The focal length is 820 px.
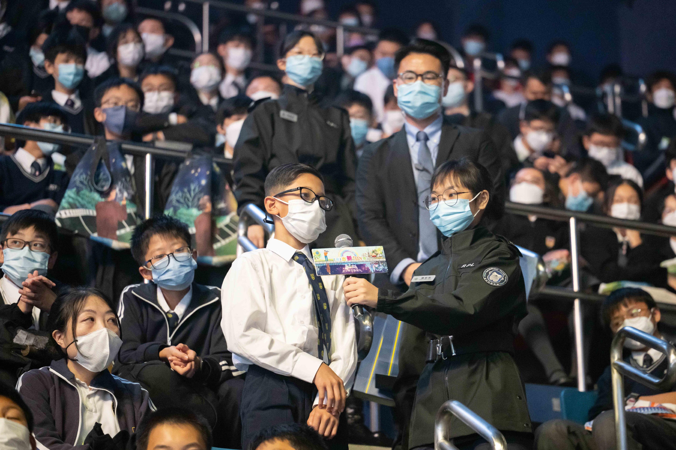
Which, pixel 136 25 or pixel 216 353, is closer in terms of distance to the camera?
pixel 216 353

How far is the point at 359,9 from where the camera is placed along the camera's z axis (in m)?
11.7

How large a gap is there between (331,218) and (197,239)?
0.93 metres

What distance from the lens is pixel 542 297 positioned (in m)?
6.07

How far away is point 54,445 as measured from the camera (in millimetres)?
3277

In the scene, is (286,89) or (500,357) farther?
(286,89)

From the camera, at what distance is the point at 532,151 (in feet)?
26.3

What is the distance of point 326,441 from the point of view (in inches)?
127

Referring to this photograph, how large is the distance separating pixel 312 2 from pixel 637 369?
861 cm

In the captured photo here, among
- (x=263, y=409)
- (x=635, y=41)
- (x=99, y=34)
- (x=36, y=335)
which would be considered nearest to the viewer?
(x=263, y=409)

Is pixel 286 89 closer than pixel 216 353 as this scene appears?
No

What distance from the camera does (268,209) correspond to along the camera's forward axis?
11.9ft

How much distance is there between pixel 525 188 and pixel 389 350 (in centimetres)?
331

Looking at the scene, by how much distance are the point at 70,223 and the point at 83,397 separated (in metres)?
1.65

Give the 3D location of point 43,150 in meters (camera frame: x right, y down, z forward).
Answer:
(-2.01, -0.51, 5.59)

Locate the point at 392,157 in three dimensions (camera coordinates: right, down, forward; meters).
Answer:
(0.32, -0.40, 4.78)

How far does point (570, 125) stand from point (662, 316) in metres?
4.23

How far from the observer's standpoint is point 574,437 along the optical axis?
13.5 feet

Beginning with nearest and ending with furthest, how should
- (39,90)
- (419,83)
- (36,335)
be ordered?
(36,335) → (419,83) → (39,90)

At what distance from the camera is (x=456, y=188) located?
3.81 metres

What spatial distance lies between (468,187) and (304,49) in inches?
87.8

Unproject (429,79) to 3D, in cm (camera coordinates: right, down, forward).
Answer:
(54, -87, 486)

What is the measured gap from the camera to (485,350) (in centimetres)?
346
